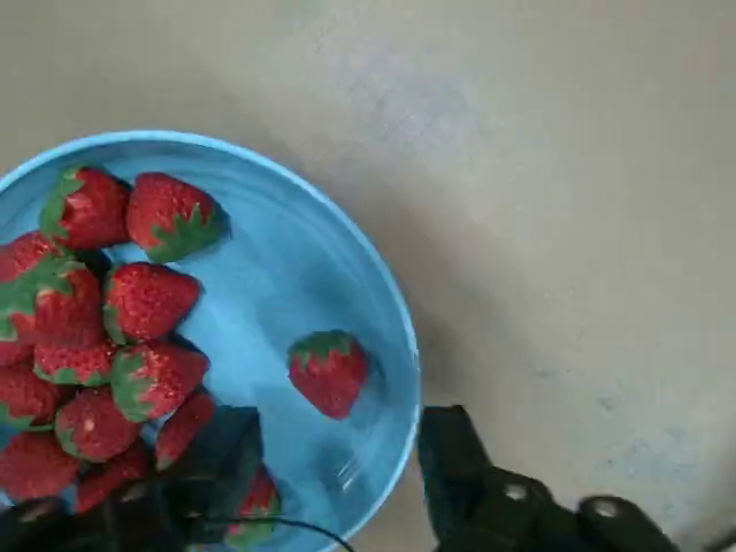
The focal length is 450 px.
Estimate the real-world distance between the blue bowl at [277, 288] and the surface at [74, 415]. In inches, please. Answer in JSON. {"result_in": 3.8}
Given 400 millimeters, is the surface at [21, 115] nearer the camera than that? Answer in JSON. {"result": true}
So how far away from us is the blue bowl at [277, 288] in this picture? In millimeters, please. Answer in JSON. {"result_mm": 191}
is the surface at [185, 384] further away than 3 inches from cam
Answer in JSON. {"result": true}
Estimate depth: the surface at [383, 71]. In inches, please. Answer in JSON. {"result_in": 6.8}
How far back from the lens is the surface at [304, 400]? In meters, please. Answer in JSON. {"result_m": 0.204}
